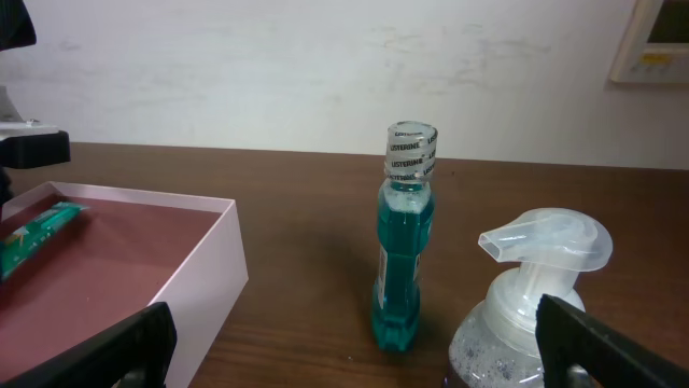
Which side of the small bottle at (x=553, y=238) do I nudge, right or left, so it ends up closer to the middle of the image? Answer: Right.
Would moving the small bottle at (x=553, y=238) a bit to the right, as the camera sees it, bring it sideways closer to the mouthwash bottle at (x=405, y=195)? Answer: No.
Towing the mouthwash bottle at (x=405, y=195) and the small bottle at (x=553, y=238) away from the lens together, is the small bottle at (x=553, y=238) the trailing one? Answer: Yes.
